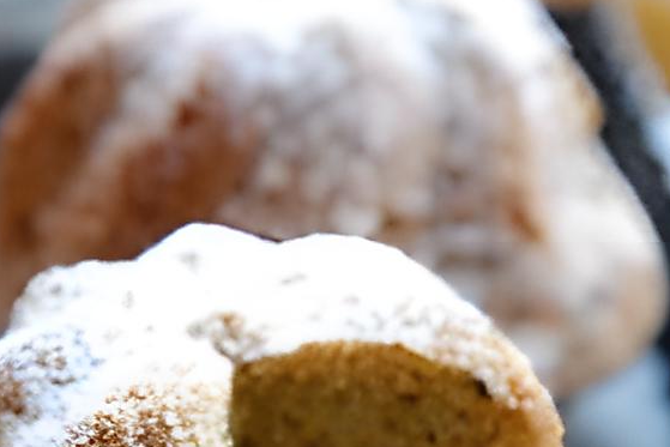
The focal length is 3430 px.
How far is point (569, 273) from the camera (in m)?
0.513
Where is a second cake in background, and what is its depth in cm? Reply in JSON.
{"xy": [329, 131], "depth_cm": 50.7}
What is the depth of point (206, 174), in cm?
50.9
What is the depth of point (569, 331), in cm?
51.2
